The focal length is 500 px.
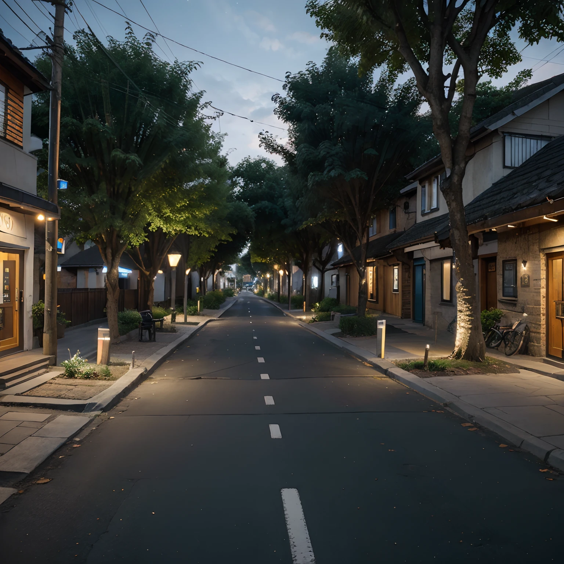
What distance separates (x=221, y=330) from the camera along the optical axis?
76.6 ft

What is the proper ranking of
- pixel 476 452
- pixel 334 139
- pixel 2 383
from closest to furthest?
pixel 476 452 → pixel 2 383 → pixel 334 139

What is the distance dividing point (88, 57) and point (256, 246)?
99.3 feet

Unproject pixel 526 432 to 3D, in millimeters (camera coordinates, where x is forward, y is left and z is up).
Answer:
(6336, -3131, -1928)

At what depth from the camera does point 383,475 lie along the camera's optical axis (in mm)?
5098

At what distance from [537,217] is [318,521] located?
8748mm

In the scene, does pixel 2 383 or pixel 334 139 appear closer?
pixel 2 383

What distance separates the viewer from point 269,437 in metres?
6.43

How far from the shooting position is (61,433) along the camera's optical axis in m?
6.50

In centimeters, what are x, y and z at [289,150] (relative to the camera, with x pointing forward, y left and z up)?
(2186, -35, 581)

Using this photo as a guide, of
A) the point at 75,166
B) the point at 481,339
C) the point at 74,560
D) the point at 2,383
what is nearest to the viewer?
the point at 74,560

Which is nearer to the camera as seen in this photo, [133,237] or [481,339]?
[481,339]

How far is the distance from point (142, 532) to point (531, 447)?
179 inches

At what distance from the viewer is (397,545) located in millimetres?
3682

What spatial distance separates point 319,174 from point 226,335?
7753 millimetres

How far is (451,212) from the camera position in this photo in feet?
38.2

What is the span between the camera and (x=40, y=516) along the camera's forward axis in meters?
4.19

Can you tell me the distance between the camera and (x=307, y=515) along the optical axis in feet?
13.7

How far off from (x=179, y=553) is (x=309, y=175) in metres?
15.9

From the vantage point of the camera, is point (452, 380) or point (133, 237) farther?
point (133, 237)

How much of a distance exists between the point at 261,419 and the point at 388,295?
21.7 metres

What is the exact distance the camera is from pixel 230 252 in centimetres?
4372

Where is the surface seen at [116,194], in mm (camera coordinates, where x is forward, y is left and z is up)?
(14477, 4846, 2570)
